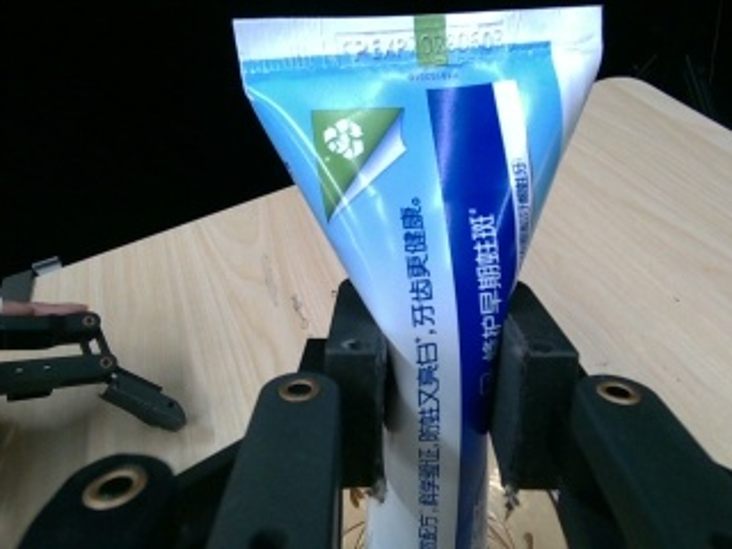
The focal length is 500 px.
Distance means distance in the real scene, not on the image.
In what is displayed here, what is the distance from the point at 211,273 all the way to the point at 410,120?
283 mm

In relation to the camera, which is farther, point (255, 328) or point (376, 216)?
point (255, 328)

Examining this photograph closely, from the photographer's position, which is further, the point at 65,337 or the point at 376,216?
the point at 65,337

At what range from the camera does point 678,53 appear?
1.120 m

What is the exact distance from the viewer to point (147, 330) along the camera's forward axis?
312 millimetres

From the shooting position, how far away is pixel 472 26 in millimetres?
78

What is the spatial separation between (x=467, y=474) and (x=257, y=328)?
0.750 ft

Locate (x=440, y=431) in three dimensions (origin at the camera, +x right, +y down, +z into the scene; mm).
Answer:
(13, 27, 84)

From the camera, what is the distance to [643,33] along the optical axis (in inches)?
44.76

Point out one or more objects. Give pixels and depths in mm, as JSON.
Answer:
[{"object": "blue-and-white toothpaste tube", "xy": [435, 207], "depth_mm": 78}]

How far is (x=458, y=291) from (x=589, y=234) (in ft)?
0.857

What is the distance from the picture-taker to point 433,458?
8.5 cm

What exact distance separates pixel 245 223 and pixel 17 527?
21.6 cm

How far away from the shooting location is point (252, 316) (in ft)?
1.006

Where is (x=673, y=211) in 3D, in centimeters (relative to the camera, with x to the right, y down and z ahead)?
(19.7, -4.0, 31.0)

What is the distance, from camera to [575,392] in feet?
0.225

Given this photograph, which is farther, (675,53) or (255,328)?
(675,53)

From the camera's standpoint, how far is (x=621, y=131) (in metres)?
0.373
